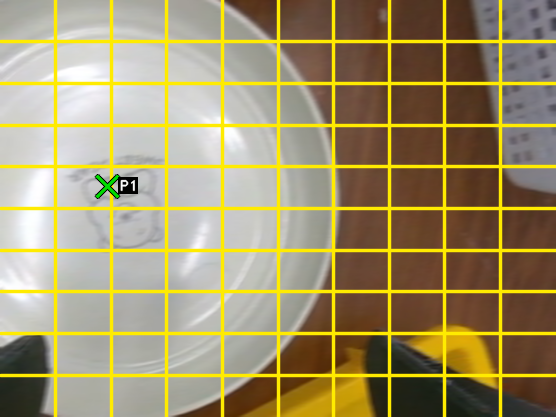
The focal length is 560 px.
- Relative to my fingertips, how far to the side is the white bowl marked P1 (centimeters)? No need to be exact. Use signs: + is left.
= +5
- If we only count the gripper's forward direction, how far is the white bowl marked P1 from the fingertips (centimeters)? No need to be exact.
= 12
